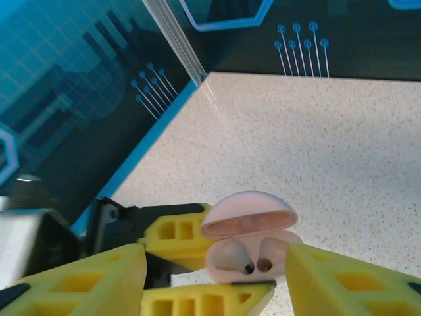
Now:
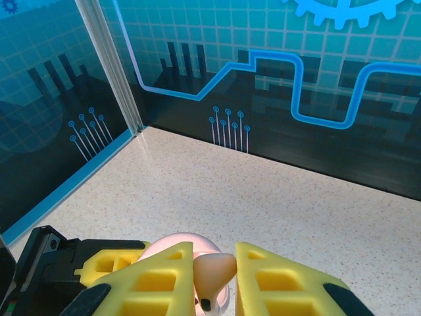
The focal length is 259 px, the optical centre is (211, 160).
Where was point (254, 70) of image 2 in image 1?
out of view
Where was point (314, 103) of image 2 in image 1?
out of view
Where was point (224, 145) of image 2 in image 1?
[298, 73]
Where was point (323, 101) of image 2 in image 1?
out of view
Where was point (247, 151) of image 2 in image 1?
[327, 74]
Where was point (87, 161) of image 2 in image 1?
[157, 119]
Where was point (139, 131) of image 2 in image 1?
[202, 80]
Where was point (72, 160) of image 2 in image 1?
[144, 120]
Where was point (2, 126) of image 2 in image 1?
[75, 96]
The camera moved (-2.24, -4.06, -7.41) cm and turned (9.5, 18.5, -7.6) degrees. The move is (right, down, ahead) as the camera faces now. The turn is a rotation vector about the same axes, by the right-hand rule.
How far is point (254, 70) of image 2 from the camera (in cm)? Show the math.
Match in image 1: out of view, so can't triangulate
Estimated depth ≈ 57.4 cm
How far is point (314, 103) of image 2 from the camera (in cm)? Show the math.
Match in image 1: out of view, so can't triangulate
Estimated depth ≈ 55.1 cm
